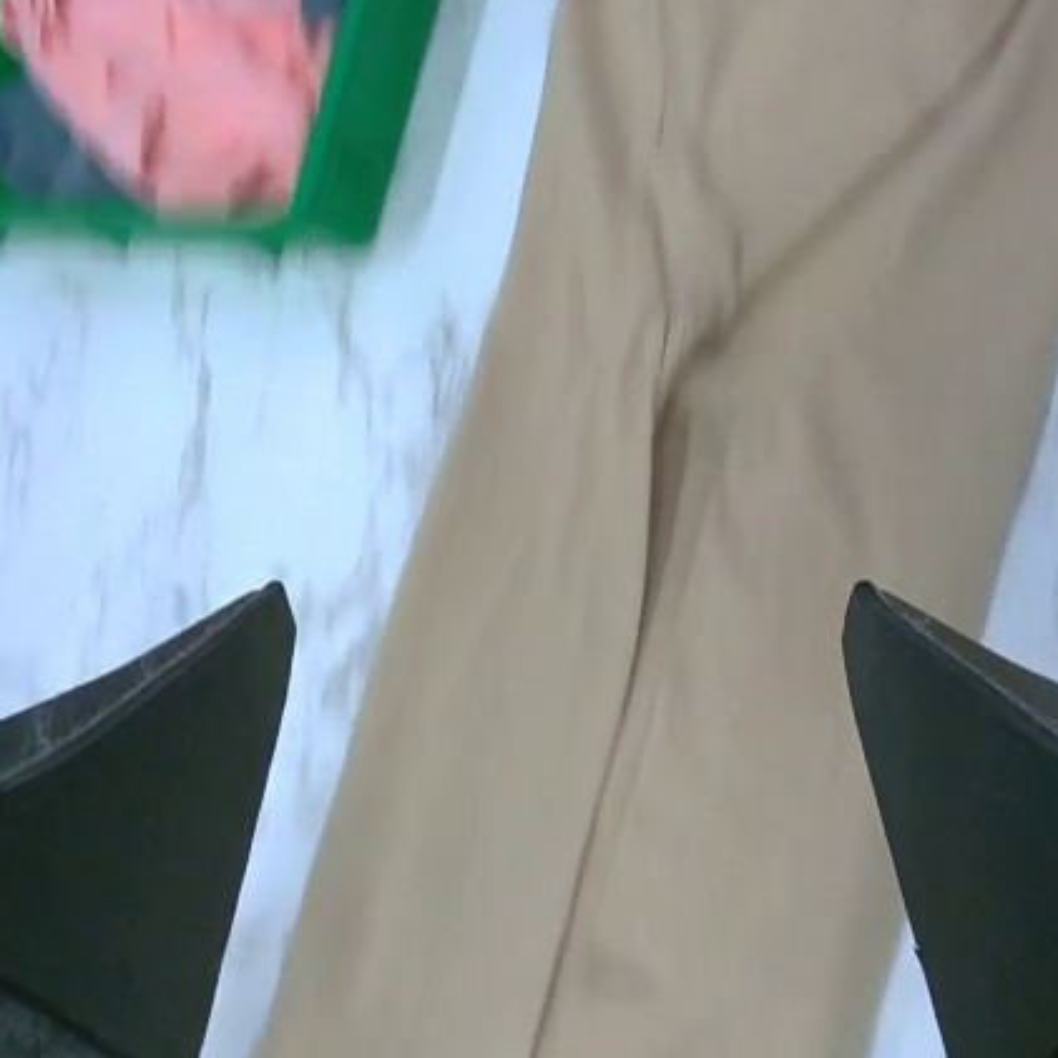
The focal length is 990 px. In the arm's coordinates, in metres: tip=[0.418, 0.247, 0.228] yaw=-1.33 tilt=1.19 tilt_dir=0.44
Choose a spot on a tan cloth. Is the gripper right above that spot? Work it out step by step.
Tan cloth: at (838, 96)
Where the gripper would land: (854, 690)
Offset right in the picture ≈ 0.015 m
Offset up in the picture ≈ 0.224 m
Picture right, in the arm's axes = (cos(yaw), sin(yaw)) = (cos(-1.33), sin(-1.33)) = (0.238, -0.971)
Picture up, in the arm's axes = (-sin(yaw), cos(yaw)) = (0.971, 0.238)
Move = offset right × picture right + offset up × picture up = 0.015 × (0.238, -0.971) + 0.224 × (0.971, 0.238) = (0.221, 0.039) m
Goal = tip + move = (0.418, 0.247) + (0.221, 0.039) = (0.639, 0.286) m
Length of the move = √(0.221² + 0.039²) = 0.224 m
Lined up (within 0.02 m)? 0.224 ≥ 0.02, so no
